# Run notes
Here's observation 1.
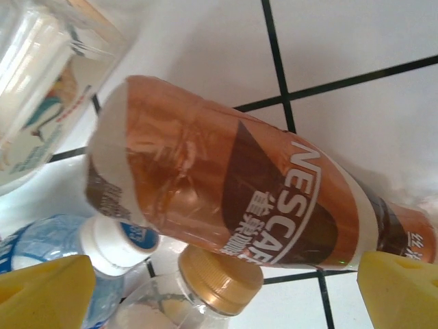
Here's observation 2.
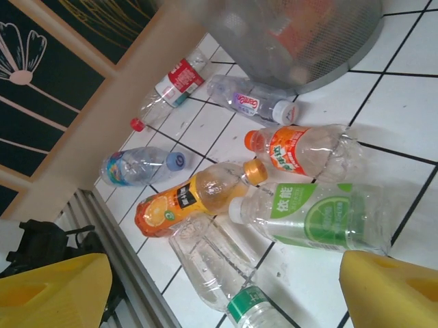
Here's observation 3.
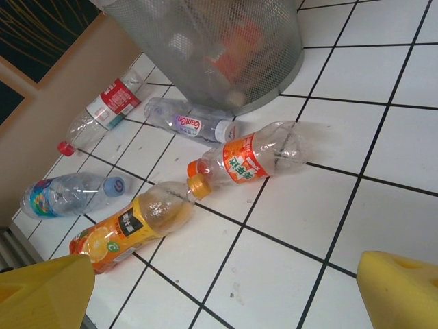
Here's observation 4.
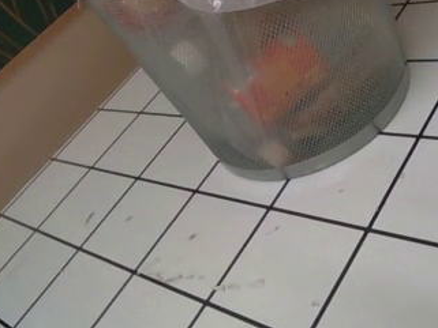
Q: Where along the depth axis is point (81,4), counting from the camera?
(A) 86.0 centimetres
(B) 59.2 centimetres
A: A
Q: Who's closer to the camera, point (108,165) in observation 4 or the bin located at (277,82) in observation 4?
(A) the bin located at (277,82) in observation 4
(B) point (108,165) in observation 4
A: A
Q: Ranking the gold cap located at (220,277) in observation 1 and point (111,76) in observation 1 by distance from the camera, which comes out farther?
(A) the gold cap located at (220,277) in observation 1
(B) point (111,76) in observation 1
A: B
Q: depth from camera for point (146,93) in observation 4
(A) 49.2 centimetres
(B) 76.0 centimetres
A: B
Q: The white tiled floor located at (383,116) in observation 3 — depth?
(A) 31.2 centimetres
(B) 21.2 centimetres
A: A
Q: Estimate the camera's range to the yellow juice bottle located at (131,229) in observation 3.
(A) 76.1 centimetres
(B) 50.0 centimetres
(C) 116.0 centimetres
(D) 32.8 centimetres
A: D
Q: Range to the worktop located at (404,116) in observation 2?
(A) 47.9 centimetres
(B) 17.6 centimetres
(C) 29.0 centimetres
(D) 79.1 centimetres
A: C
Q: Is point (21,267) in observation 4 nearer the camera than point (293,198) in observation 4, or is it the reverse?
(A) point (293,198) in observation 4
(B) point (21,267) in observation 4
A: A
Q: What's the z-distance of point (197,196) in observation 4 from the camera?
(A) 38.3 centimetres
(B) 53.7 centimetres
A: B
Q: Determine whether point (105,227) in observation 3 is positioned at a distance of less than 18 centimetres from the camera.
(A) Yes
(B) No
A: B
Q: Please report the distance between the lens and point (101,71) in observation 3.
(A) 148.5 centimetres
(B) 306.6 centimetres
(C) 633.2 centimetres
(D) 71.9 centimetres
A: D
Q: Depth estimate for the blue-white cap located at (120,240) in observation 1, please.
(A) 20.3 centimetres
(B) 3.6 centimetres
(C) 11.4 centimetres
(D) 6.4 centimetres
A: C
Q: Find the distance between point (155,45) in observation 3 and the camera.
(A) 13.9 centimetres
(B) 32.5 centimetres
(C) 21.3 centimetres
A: B
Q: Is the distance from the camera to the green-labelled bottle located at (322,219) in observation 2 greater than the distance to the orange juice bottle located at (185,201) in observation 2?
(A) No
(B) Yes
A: A
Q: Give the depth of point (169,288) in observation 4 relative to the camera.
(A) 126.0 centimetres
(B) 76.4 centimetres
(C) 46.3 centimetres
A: C
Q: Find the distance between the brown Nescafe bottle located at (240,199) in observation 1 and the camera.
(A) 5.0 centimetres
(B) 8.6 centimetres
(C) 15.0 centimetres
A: B
